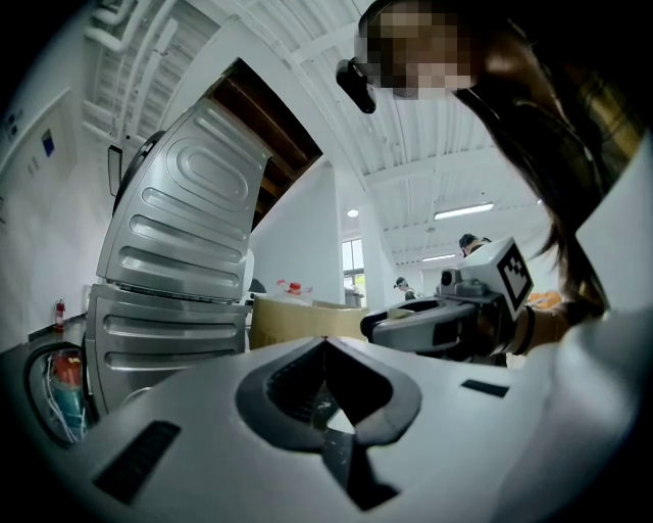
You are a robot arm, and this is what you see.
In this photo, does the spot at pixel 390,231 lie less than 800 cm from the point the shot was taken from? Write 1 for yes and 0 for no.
1
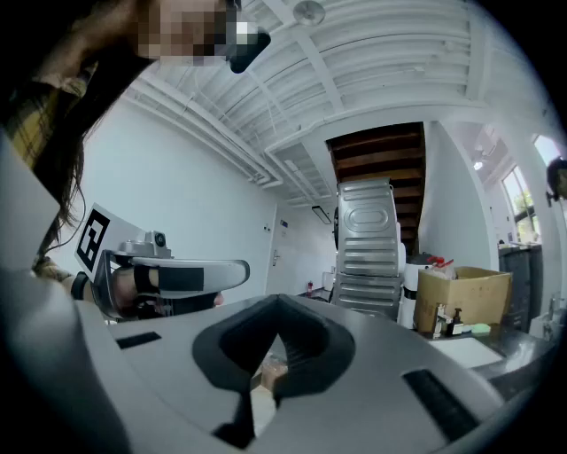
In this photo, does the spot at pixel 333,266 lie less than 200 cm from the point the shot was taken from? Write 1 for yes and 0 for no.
0
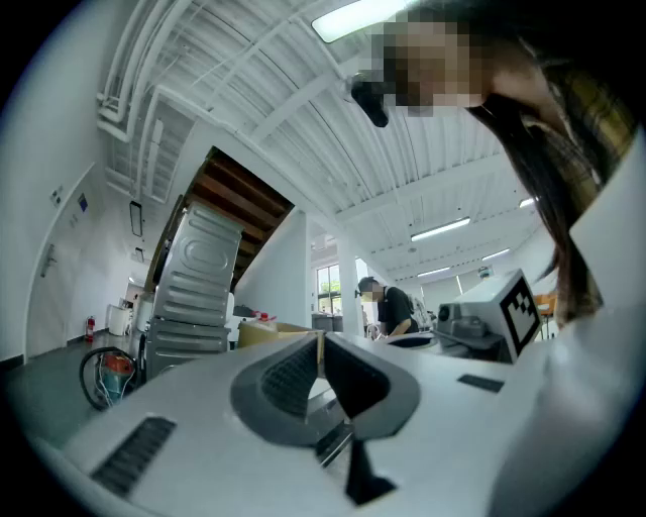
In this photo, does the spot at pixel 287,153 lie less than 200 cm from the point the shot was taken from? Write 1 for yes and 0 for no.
1
